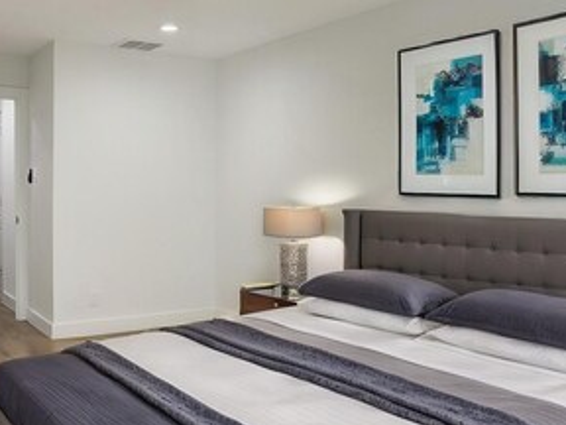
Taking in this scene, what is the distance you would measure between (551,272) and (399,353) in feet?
3.12

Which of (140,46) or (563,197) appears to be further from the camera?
(140,46)

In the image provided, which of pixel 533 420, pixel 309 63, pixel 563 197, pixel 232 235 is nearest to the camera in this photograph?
pixel 533 420

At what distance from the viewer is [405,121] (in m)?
4.16

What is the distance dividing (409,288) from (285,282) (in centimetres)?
148

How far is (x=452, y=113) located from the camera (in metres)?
3.86

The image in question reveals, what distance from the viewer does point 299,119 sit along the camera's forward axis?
5102mm

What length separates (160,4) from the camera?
14.0 feet

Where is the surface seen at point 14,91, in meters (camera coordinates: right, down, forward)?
(-2.61, -1.18, 5.94)

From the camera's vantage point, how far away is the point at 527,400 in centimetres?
232

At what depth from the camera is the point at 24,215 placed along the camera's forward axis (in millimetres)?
6152

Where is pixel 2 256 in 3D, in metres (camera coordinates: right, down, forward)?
(-3.23, 0.50, 7.08)

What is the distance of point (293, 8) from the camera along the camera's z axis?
4396 mm

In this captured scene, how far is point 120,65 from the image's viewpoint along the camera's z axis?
560cm

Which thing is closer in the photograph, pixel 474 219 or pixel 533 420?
pixel 533 420

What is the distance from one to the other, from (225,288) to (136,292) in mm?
859

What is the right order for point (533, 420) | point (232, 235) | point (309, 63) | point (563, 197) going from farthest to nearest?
point (232, 235), point (309, 63), point (563, 197), point (533, 420)

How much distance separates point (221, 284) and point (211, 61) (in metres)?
2.21

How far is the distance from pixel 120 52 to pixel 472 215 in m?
3.51

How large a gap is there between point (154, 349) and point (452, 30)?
8.56 feet

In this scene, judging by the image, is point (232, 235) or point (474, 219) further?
point (232, 235)

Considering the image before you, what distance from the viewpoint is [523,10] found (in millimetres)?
3491

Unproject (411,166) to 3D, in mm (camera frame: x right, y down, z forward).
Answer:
(846, -309, 4134)
